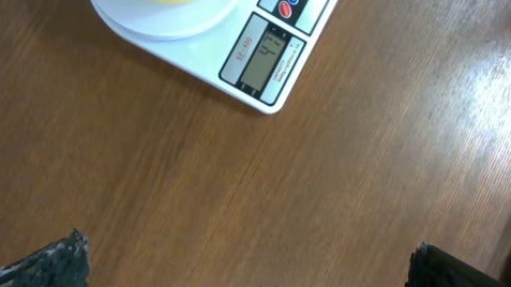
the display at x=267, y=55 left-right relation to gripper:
right
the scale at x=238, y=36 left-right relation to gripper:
left
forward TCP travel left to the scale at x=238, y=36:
24.2 cm
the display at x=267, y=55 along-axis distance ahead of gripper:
23.8 cm
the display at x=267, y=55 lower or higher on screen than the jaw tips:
higher
